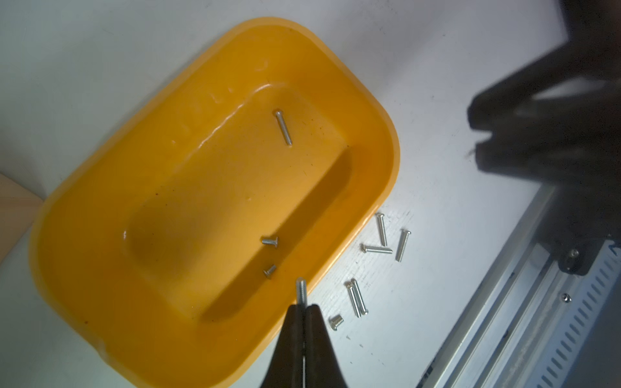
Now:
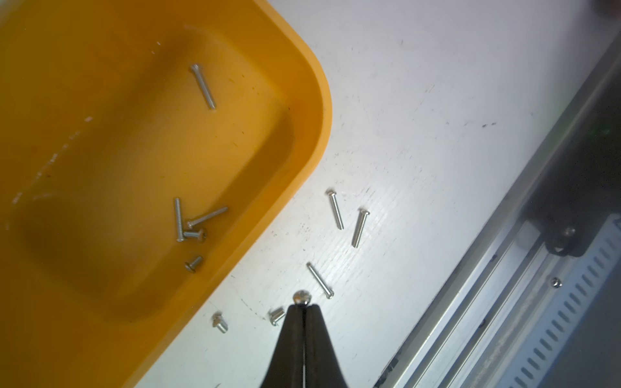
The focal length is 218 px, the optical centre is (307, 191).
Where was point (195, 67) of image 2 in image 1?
[278, 113]
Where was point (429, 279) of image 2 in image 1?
[459, 291]
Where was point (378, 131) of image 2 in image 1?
[416, 166]
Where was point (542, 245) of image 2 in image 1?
[552, 265]
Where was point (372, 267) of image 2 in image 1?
[412, 280]
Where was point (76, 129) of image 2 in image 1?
[184, 157]
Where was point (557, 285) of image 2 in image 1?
[567, 300]
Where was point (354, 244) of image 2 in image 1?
[398, 259]
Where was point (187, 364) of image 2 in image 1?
[256, 361]
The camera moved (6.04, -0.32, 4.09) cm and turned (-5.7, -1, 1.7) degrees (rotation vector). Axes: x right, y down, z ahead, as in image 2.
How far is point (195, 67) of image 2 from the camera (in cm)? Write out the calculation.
Same point in image 1: (278, 113)
Lens distortion: small, but non-square pixels can throw off triangulation
Depth by eye ≈ 17.1 cm
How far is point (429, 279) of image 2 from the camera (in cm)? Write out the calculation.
Same point in image 1: (459, 291)
Lens distortion: small
Without the rotation = (459, 291) rotated by (5.7, 1, -1.7) degrees = (461, 262)
Shift in x = 461 - 429 = 32 px
Pixels from centre = 461 - 307 = 154 px
Depth = (focal length · move right - pixels from centre · move ahead) / shift = (218 · 6.04 - 154 · 4.09) / 32 = (1316.72 - 629.86) / 32 = 686.86 / 32 = 21.5 cm
